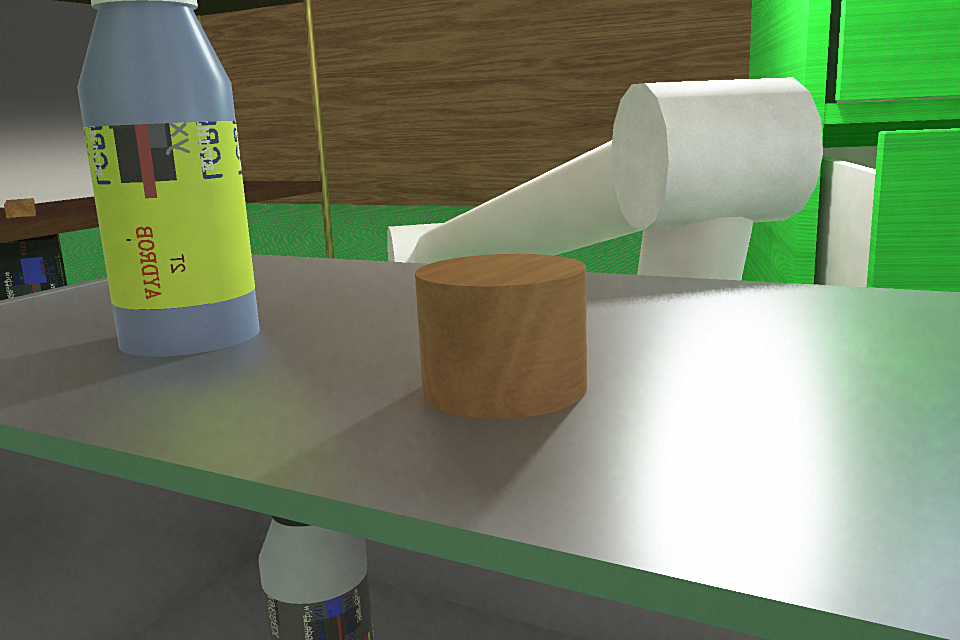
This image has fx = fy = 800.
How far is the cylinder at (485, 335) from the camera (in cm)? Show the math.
True size ≈ 4.0 cm
Edge pixels: (419, 337), (586, 334)
Apparent size = √((586 − 419)² + (337 − 334)²) = 167 px
Depth = focal length × true size ÷ apparent size = 800 × 4.0 ÷ 167 = 19.2 cm
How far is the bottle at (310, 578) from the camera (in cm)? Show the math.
True size ≈ 4.3 cm
Edge pixels: (261, 578), (368, 578)
Apparent size = 368 − 261 = 107 px
Depth = focal length × true size ÷ apparent size = 800 × 4.3 ÷ 107 = 32.1 cm
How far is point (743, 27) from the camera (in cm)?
321.2
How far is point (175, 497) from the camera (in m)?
0.43
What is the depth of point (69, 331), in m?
0.28
